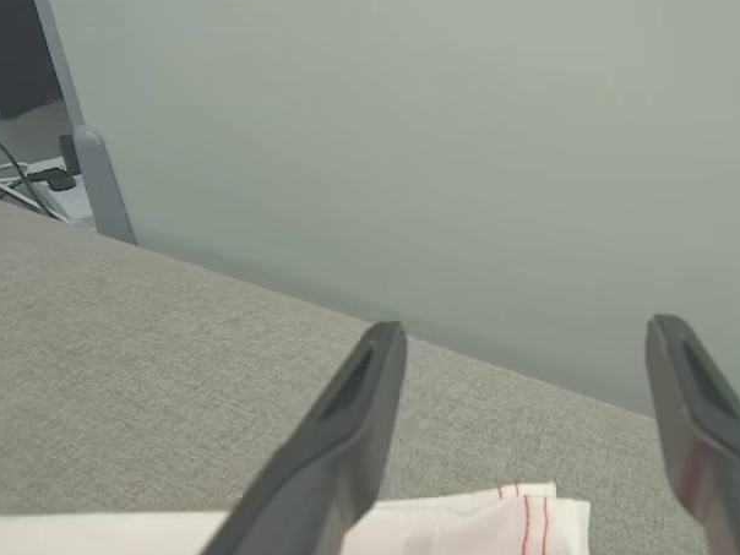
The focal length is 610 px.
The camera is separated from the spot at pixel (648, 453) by 190 millimeters.
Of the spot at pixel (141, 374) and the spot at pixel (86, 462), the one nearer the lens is the spot at pixel (86, 462).
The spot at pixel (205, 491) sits 188 millimeters from the camera.
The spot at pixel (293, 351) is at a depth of 246 millimeters.
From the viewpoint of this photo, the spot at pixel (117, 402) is 222 millimeters away.
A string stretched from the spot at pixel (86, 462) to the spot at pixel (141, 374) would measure 40 millimeters.
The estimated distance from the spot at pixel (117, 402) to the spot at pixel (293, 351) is 59 millimeters.
